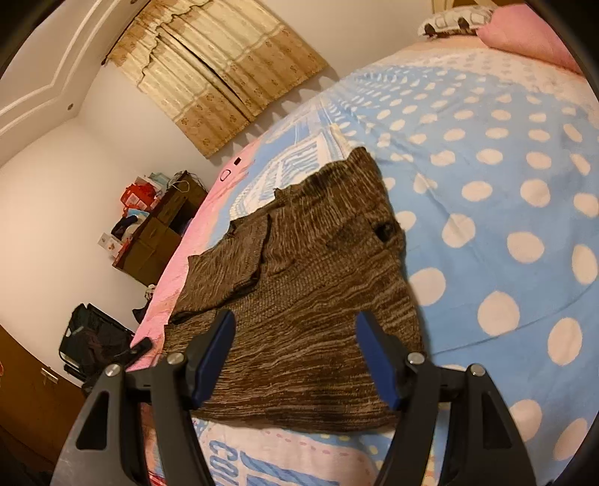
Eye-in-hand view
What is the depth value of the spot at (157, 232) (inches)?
64.7
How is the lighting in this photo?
The room is lit well enough to see clearly, though the lower left corner is quite dark.
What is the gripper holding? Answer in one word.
Nothing
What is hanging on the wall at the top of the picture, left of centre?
It is a pair of patterned yellowish-beige curtains.
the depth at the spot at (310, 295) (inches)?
8.1
